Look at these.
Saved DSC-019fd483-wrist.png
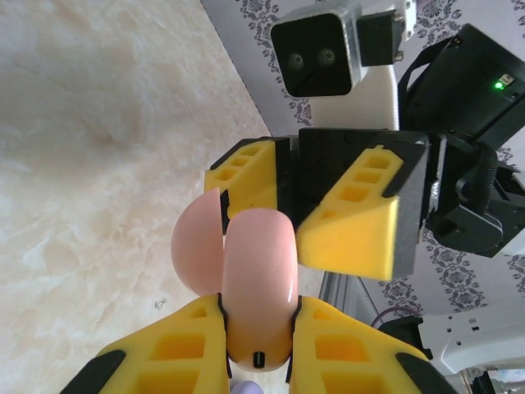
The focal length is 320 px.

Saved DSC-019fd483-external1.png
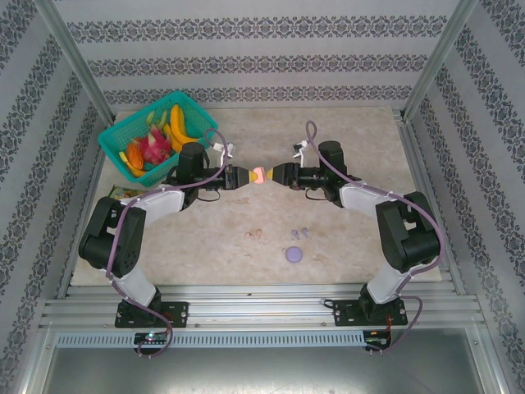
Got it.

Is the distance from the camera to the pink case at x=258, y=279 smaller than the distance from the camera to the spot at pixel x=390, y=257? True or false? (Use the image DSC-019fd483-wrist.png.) true
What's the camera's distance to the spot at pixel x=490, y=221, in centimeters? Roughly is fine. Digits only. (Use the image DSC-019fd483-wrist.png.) 23
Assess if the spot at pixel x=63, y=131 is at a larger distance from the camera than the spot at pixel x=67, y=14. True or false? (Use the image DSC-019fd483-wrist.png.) false
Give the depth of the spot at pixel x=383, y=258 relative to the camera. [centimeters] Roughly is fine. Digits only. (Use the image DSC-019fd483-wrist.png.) 12
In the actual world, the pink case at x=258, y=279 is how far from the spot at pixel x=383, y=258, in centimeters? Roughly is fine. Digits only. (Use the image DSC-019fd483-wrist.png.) 6
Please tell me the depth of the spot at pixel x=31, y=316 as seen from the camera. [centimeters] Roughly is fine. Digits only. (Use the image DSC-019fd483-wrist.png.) 19
